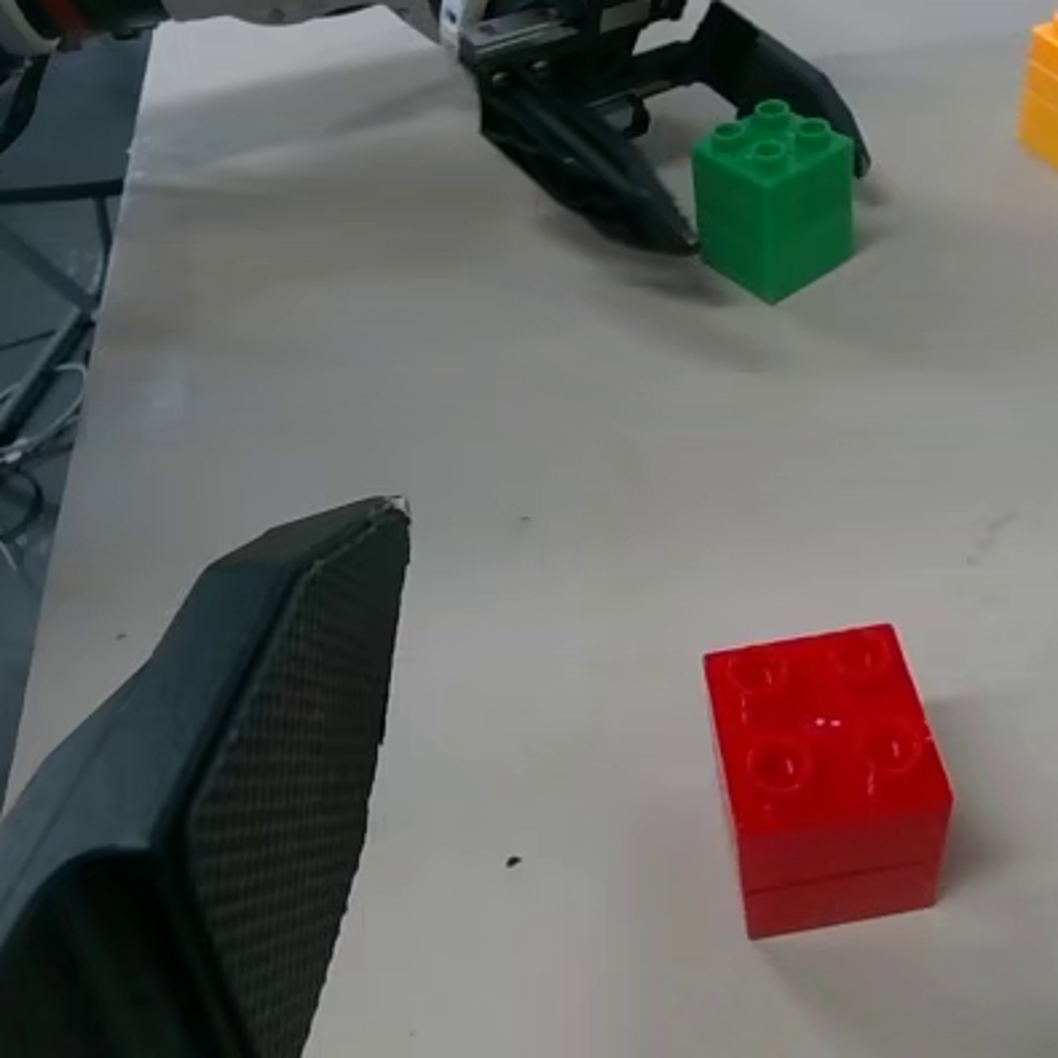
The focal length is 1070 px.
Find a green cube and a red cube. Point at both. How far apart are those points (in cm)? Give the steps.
Green cube: pixel (778, 226), depth: about 26.7 cm
Red cube: pixel (837, 783), depth: about 14.6 cm
Gap in the image plane: about 9.8 cm
Depth gap = 26.7 - 14.6 = 12.1 cm
Straight-line distance = sqrt(gap in the image plane^2 + depth gap^2) = sqrt(9.8^2 + 12.1^2) = 15.6 cm
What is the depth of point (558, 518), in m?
0.234
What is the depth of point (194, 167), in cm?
37.6
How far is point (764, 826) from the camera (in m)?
0.143
